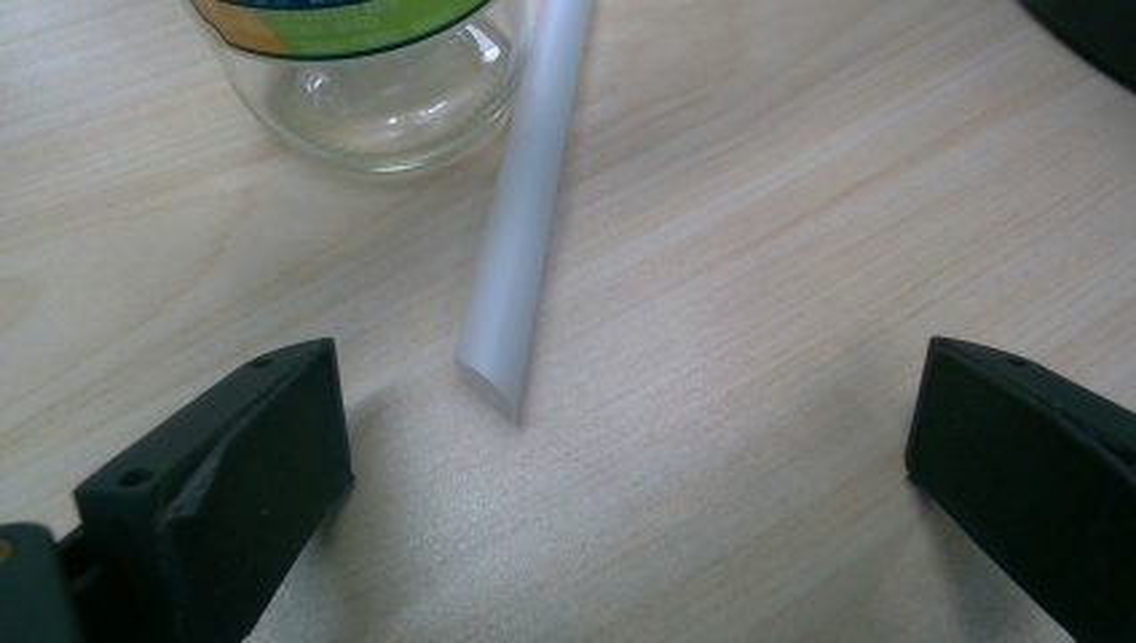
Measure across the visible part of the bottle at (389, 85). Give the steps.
Actual size ≈ 5.6 cm
Endpoints: (234, 85), (513, 85)
Size in pixels = 513 − 234 = 279 px
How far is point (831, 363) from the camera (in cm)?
10.4
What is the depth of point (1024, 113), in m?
0.134
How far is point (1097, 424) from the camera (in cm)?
6.1
